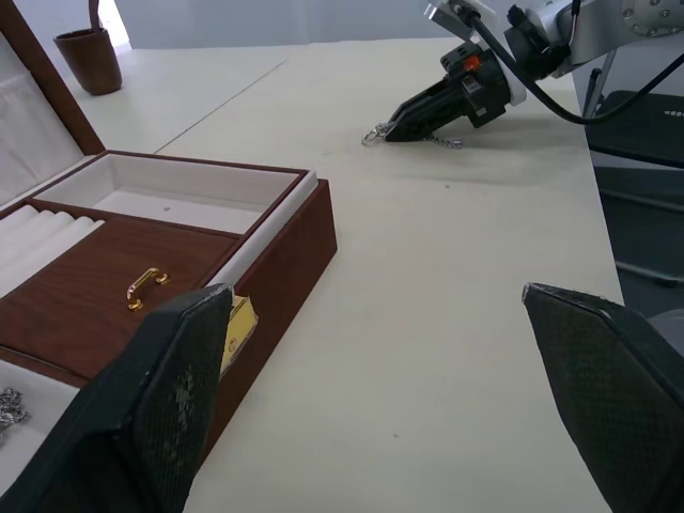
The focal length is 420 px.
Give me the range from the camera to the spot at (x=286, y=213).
0.209 m
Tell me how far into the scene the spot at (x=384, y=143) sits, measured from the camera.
0.379 m
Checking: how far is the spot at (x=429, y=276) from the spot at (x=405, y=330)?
0.043 m
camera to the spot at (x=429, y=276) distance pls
0.240 m
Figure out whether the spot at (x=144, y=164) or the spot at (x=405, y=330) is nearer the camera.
the spot at (x=405, y=330)
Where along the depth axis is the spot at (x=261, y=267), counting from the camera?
0.187 m
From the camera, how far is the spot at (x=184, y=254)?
0.183 m
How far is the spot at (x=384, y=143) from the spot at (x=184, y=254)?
0.245 m
